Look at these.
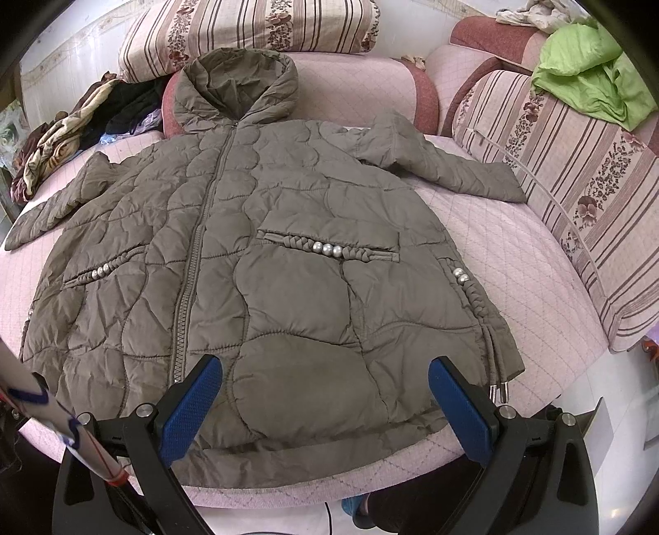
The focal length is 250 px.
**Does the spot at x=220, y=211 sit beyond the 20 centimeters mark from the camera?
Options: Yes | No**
Yes

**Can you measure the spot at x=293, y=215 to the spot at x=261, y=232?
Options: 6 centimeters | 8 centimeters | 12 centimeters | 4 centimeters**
4 centimeters

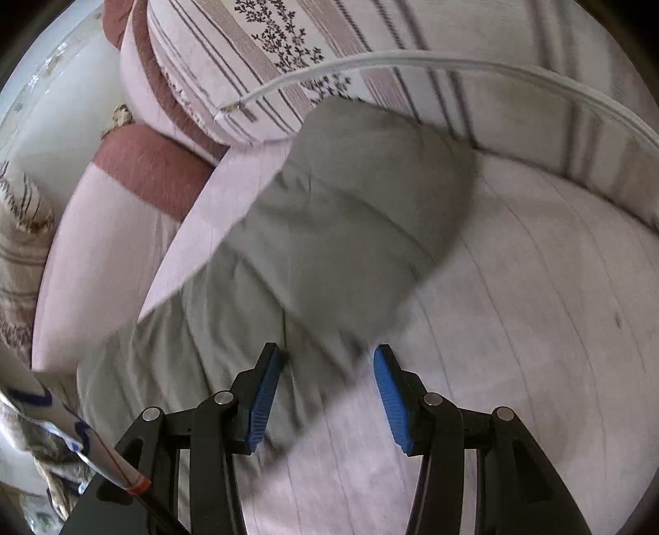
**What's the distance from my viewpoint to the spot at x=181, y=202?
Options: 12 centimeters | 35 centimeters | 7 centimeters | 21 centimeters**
35 centimeters

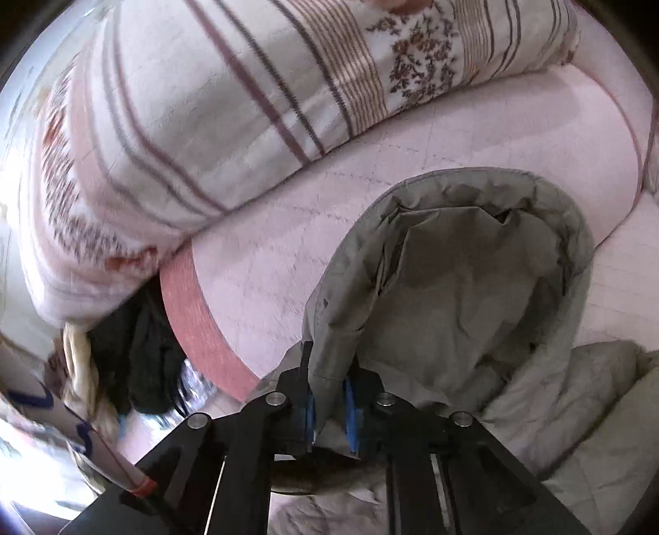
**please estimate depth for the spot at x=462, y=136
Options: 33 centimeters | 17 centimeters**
17 centimeters

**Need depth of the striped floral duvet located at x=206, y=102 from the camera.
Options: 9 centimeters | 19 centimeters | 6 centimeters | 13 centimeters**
13 centimeters

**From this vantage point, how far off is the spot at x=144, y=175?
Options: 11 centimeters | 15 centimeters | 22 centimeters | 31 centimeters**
15 centimeters

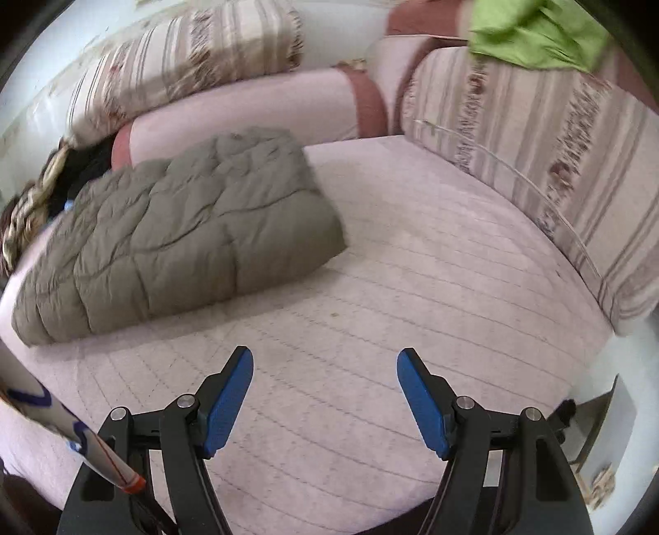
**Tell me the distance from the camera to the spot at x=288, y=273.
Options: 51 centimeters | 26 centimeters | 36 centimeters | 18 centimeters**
26 centimeters

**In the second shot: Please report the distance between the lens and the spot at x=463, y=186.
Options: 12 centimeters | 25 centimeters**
12 centimeters

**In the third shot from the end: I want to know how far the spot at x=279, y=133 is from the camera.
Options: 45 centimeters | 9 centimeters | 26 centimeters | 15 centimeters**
26 centimeters

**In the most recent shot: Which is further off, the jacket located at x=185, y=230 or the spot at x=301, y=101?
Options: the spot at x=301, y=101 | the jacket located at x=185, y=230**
the spot at x=301, y=101

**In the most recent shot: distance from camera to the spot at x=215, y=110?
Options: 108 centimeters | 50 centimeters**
50 centimeters

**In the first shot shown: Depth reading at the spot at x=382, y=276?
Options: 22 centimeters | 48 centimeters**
22 centimeters

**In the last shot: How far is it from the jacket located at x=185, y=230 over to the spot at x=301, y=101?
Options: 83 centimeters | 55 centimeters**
55 centimeters

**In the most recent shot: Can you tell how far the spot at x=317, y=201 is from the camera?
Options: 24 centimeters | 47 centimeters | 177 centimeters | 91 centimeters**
24 centimeters

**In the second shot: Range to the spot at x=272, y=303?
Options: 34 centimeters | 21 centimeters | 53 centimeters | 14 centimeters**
14 centimeters

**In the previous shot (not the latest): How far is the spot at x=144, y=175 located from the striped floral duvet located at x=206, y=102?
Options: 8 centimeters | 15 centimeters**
8 centimeters

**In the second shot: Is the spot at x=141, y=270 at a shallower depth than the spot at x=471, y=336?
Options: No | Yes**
No

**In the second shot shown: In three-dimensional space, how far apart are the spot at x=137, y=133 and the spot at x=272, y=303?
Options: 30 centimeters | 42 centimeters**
42 centimeters

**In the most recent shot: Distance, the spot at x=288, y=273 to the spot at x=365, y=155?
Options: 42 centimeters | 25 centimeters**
42 centimeters

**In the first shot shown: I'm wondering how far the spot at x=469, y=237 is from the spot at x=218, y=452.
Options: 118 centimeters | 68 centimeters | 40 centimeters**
40 centimeters

